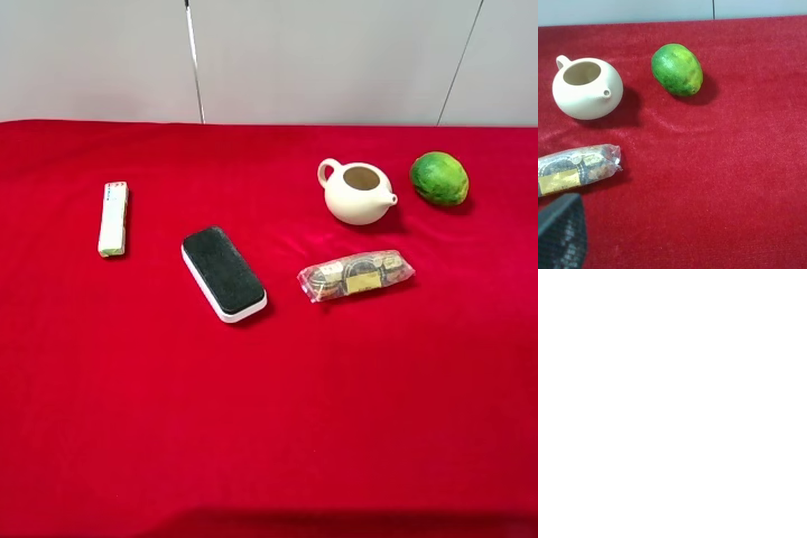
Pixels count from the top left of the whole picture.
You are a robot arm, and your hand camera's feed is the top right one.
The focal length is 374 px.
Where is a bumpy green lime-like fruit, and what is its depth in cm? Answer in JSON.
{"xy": [677, 69], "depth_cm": 49.7}
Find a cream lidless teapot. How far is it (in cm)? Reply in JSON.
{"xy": [585, 88], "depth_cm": 47.0}
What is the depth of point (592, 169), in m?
0.432
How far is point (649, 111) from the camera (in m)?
0.523
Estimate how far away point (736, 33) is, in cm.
63.7
